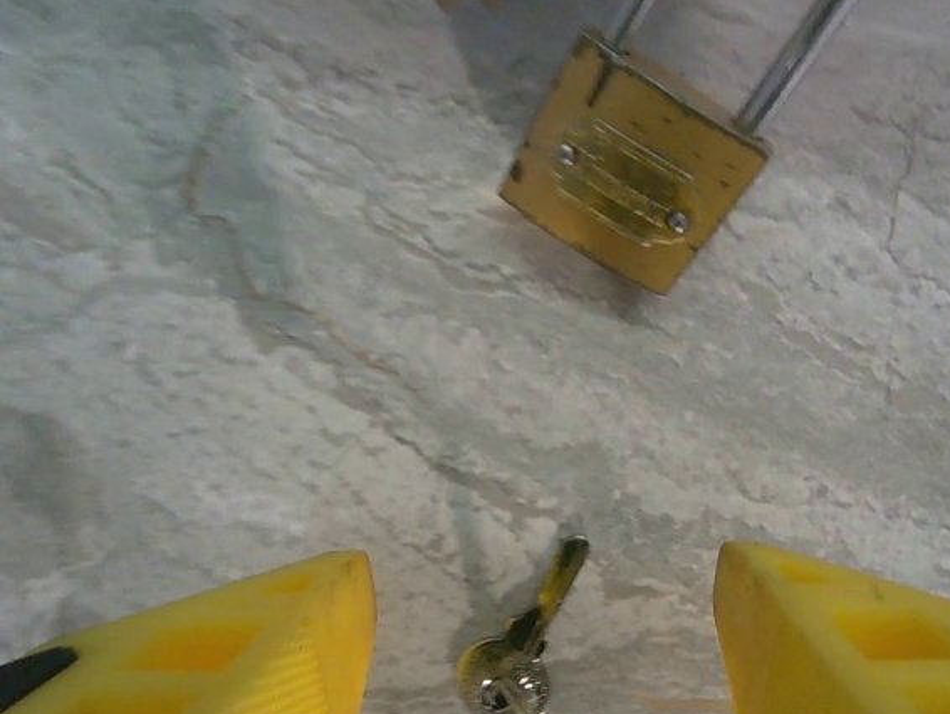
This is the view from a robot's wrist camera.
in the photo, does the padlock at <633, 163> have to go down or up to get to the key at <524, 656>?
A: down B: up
A
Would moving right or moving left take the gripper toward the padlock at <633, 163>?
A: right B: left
A
